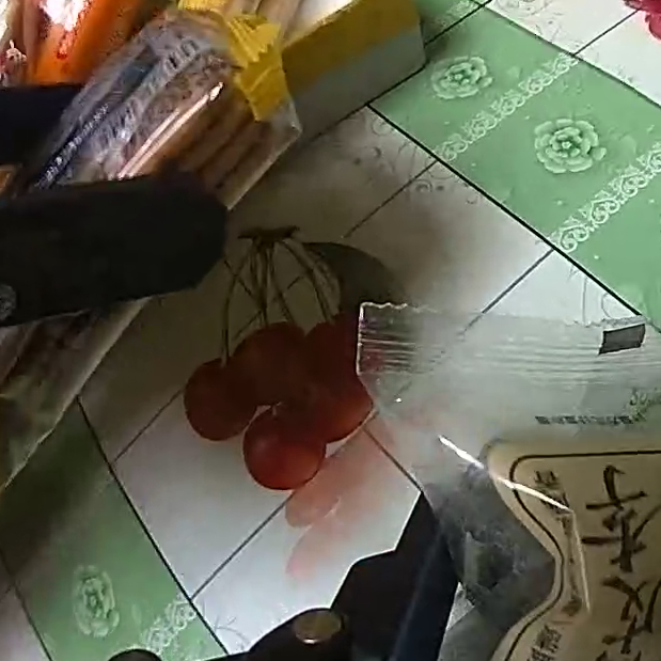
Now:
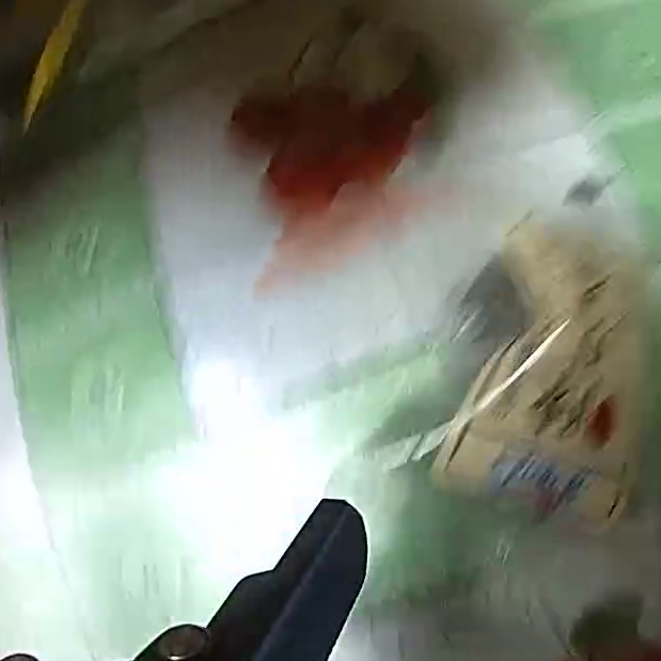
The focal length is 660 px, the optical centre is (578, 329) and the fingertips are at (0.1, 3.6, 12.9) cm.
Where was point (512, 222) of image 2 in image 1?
[521, 387]
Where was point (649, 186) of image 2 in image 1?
[651, 279]
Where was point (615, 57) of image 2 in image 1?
[550, 157]
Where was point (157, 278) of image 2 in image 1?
[187, 596]
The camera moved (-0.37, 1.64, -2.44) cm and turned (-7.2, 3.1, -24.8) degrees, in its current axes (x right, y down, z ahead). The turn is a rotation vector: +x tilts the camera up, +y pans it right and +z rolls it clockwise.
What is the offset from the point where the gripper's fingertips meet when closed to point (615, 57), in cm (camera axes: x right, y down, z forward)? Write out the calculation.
Match in image 1: (550, 157)
Lens distortion: too large to triangulate
Depth ≈ 19.9 cm
Right of the camera ≈ 1.2 cm
Down from the camera ≈ -8.8 cm
Offset = (right, down, depth) − fingertips = (1.2, -8.8, 19.9) − (0.1, 3.6, 12.9) = (1.1, -12.4, 7.0) cm
Between the fingers? no
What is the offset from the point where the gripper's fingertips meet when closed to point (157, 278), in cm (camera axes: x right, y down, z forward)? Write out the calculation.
Match in image 1: (187, 596)
Lens distortion: too large to triangulate
Depth ≈ 15.6 cm
Right of the camera ≈ -11.7 cm
Down from the camera ≈ -1.4 cm
Offset = (right, down, depth) − fingertips = (-11.7, -1.4, 15.6) − (0.1, 3.6, 12.9) = (-11.8, -5.0, 2.7) cm
Between the fingers? no
